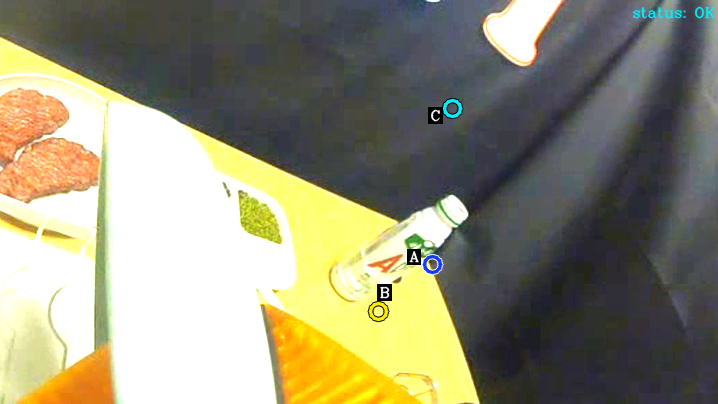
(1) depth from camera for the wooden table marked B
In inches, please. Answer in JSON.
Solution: {"estimate_in": 24.0}
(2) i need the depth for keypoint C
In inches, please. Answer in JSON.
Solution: {"estimate_in": 35.6}
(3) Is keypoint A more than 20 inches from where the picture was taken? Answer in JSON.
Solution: {"estimate": true}
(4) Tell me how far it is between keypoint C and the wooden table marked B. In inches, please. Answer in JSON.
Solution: {"estimate_in": 20.2}
